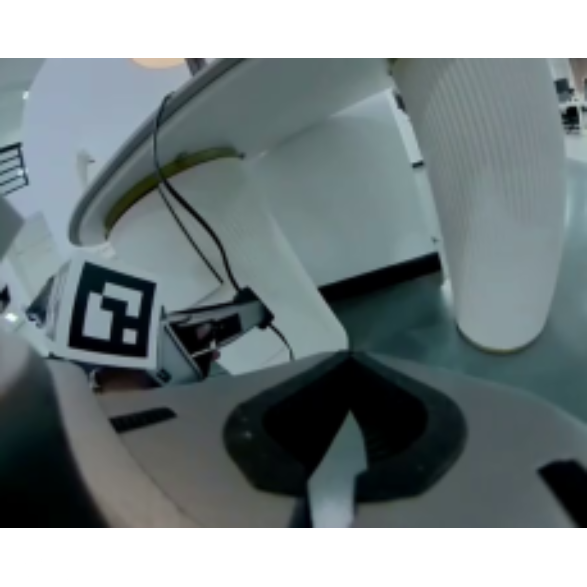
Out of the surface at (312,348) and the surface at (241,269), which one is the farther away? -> the surface at (312,348)
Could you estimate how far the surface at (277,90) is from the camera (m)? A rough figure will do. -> ~0.22 metres
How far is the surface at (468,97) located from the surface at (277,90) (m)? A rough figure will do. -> ~0.29 metres
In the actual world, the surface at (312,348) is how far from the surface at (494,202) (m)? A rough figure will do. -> ~0.55 metres
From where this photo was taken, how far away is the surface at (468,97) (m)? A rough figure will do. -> ~0.11 metres
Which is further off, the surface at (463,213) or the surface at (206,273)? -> the surface at (206,273)
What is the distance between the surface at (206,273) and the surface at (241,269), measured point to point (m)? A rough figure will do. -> ~0.07 metres
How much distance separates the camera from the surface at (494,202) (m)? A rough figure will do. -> ~0.18 metres
